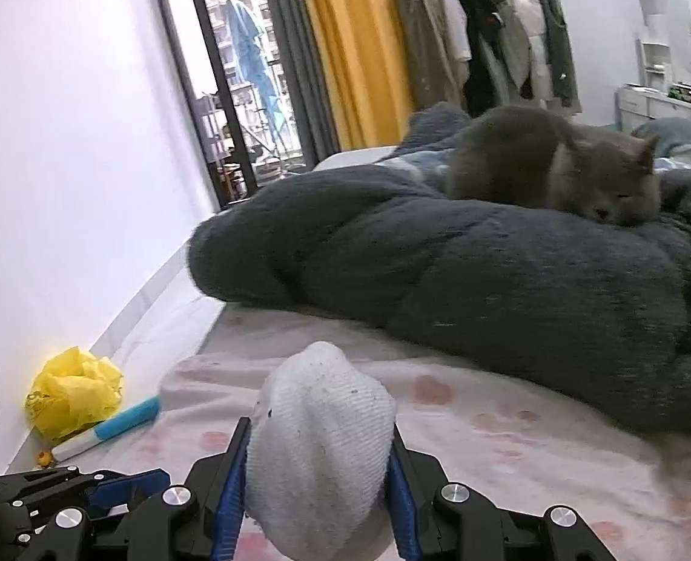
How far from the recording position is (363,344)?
1.132ft

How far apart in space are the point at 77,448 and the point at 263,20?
10.403ft

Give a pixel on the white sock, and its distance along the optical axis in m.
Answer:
[322,464], 0.083 m

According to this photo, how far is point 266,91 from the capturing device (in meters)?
2.858

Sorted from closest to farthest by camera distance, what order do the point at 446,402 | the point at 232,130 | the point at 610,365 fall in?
the point at 610,365 < the point at 446,402 < the point at 232,130

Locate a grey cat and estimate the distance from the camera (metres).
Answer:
(558, 161), 0.298 metres

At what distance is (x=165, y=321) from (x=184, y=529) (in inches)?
58.58

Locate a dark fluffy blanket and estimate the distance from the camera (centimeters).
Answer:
(437, 277), 29.6 centimeters

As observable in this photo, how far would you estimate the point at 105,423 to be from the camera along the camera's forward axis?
2.727ft

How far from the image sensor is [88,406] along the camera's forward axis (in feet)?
2.726

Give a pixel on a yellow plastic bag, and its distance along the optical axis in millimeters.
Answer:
[73,397], 808 millimeters

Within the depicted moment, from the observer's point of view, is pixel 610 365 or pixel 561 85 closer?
pixel 610 365

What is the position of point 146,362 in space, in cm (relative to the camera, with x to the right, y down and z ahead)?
(-68.8, 27.3, 113.8)

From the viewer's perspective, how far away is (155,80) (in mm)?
1713

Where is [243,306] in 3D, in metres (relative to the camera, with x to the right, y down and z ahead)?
(-0.123, 0.030, 0.440)

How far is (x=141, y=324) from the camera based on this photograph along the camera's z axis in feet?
4.603

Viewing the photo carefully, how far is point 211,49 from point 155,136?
71.2 cm

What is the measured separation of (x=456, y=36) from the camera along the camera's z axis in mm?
1342

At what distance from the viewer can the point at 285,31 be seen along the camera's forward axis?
1.556m

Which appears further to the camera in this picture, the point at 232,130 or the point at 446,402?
the point at 232,130

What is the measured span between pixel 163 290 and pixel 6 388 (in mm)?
961
